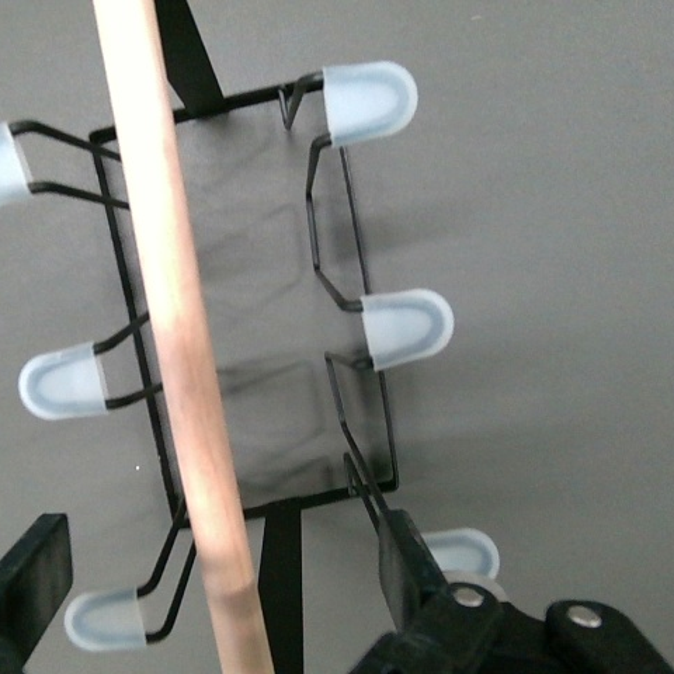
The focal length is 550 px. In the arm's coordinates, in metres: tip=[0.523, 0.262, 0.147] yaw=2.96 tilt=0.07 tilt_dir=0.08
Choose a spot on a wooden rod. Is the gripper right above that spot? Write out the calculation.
Wooden rod: pixel (127, 21)
Going straight down, the gripper lands at: (227, 548)
Error right in the image ≈ -0.013 m
Error up in the image ≈ 0.137 m
Image right, in the arm's axes = (cos(yaw), sin(yaw)) = (cos(2.96), sin(2.96)) = (-0.984, 0.181)
Image up, in the arm's axes = (-sin(yaw), cos(yaw)) = (-0.181, -0.984)
Move = error right × image right + error up × image up = -0.013 × (-0.984, 0.181) + 0.137 × (-0.181, -0.984) = (-0.012, -0.137) m
Target = tip + move = (0.523, 0.262) + (-0.012, -0.137) = (0.511, 0.125) m
Length of the move = √((-0.012)² + (-0.137)²) = 0.138 m
Lined up (within 0.02 m)? 0.138 ≥ 0.02, so no
